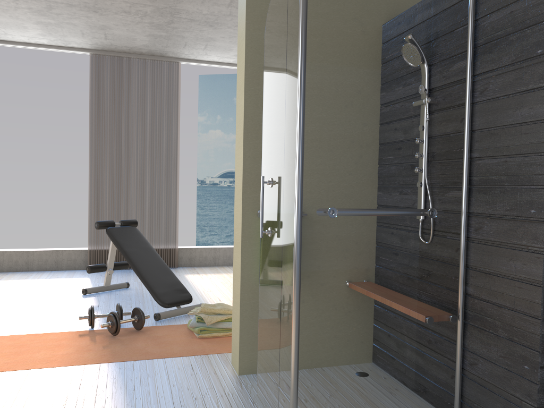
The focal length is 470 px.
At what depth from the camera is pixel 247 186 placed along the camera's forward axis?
2740 mm

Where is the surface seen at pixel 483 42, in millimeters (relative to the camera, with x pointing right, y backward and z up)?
(948, -2109, 722)

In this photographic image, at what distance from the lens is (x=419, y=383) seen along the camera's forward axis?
214 cm

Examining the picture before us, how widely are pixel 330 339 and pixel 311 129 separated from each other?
0.89m

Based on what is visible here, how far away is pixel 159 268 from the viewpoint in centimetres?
432

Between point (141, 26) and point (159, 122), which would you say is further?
point (159, 122)

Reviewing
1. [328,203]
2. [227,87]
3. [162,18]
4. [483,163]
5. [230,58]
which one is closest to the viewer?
[328,203]

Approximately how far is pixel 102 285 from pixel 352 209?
12.8 feet

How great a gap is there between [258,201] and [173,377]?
1.13 meters

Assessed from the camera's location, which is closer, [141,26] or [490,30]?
[490,30]

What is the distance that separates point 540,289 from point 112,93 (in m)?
5.44

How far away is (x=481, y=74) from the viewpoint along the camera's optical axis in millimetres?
2125

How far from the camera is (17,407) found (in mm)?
2322

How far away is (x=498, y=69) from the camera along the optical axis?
2031 mm

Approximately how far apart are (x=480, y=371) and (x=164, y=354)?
6.30ft

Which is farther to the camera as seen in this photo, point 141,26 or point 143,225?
point 143,225

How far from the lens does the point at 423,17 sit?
207cm

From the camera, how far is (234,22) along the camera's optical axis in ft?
15.6

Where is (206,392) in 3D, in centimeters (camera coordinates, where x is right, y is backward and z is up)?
(-35, -254, -101)

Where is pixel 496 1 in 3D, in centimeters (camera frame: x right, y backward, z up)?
(97, -203, 87)

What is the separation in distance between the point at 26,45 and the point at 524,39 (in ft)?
18.3

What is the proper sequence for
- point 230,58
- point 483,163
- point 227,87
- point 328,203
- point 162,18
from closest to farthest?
point 328,203, point 483,163, point 162,18, point 230,58, point 227,87

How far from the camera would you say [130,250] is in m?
4.37
